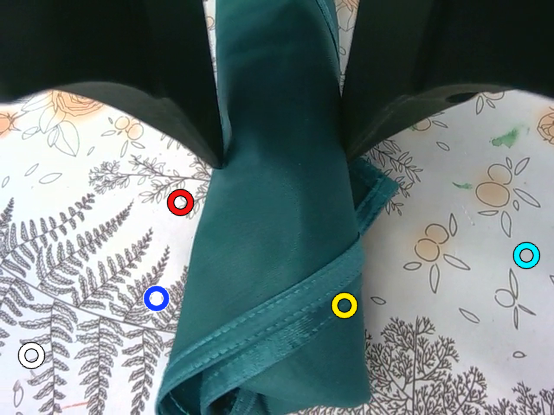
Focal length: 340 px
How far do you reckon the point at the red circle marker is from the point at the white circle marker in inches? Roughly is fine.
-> 4 inches.
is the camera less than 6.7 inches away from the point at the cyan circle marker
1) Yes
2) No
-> 1
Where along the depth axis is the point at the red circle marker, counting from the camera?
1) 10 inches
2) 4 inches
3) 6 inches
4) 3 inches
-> 3
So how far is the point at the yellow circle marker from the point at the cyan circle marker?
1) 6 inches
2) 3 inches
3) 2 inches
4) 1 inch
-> 2
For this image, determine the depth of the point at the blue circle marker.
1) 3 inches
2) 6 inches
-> 2
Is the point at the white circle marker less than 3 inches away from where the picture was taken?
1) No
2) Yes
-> 1
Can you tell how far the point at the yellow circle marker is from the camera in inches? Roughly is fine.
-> 4 inches.
